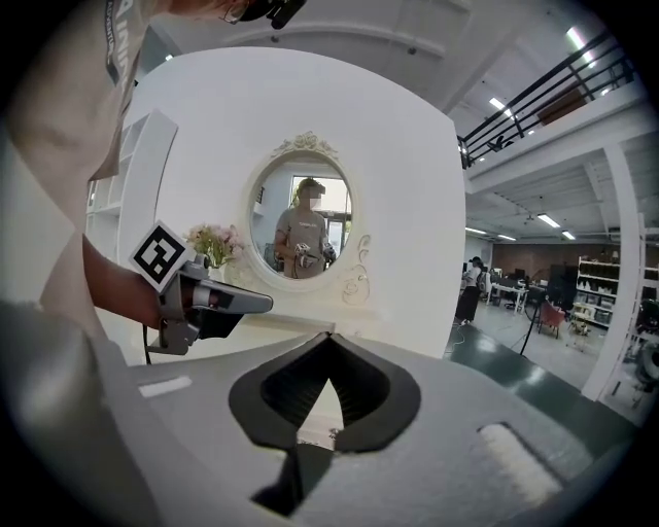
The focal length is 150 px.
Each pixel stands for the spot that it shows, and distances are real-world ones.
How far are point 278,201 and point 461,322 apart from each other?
3.191m

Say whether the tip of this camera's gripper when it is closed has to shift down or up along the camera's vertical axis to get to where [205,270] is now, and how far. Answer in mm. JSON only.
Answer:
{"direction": "up", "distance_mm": 37}

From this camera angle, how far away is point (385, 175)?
633 mm

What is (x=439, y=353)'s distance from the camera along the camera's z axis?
734mm

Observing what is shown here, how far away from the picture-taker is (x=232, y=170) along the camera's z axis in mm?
600

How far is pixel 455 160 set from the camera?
675 mm

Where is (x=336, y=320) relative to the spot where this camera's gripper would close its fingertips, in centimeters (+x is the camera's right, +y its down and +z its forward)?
(2.8, 16.6, 42.7)

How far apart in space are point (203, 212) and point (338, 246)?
0.668 m

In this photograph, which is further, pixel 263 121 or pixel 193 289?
pixel 263 121

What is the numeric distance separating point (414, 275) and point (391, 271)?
4.96 inches

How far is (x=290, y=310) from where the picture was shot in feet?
2.004

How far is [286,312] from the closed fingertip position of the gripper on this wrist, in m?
0.535

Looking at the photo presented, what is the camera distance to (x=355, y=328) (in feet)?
1.732

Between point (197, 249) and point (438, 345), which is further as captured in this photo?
point (438, 345)

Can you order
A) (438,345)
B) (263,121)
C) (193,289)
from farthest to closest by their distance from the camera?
(438,345), (263,121), (193,289)

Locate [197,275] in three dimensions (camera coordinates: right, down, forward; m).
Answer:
(-0.177, 0.021, 0.170)

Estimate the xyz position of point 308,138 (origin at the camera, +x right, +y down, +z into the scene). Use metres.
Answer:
(-0.096, -0.533, 0.579)

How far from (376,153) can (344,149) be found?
150 mm

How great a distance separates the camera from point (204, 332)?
189mm

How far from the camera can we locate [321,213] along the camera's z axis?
65.8 cm

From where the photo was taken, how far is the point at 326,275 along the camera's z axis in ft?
2.076

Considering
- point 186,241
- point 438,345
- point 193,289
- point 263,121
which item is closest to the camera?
point 193,289

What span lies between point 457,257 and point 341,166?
759 millimetres

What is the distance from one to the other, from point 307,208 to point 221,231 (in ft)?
1.203

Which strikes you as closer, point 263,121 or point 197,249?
point 197,249

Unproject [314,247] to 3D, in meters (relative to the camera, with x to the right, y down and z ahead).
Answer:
(-0.067, -0.052, 0.663)

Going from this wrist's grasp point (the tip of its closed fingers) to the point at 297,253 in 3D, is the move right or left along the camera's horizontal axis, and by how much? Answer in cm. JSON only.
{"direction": "left", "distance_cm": 13.7}
